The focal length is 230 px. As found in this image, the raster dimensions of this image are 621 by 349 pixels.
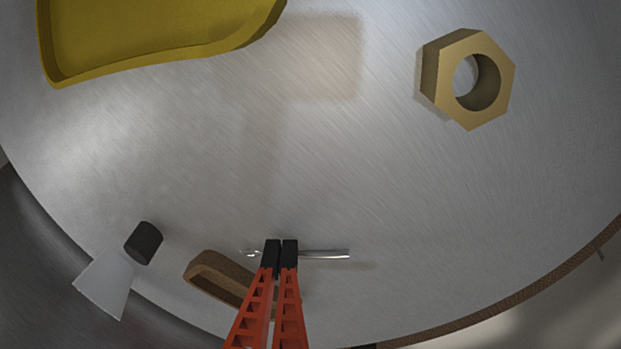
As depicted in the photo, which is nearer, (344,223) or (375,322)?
(344,223)

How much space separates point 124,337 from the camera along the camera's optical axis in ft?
0.989

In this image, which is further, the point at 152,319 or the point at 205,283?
the point at 152,319

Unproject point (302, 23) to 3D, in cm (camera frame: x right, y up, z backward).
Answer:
(-0.3, 5.5, -7.2)

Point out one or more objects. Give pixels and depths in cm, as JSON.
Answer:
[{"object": "cylinder", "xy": [144, 242], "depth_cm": 14.7}, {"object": "nut", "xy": [487, 83], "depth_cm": 6.6}, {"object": "tray", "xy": [219, 284], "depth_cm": 19.8}, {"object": "cup", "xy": [107, 282], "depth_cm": 19.3}]

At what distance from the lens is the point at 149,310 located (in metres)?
0.387

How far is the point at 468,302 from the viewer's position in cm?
18.7

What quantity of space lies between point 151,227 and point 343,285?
6.49 inches

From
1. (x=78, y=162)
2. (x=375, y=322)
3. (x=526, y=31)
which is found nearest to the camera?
(x=526, y=31)

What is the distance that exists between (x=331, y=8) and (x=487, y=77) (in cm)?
6.4

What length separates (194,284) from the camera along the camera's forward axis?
0.184m

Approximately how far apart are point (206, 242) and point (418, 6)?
0.192 meters

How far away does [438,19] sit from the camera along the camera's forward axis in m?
0.063

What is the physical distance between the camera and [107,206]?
0.163 m

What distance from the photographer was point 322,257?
14.1cm

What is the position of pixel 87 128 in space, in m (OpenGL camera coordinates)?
(-0.161, 0.033, -0.111)

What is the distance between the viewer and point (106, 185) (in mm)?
144

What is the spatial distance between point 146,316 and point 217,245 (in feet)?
1.523
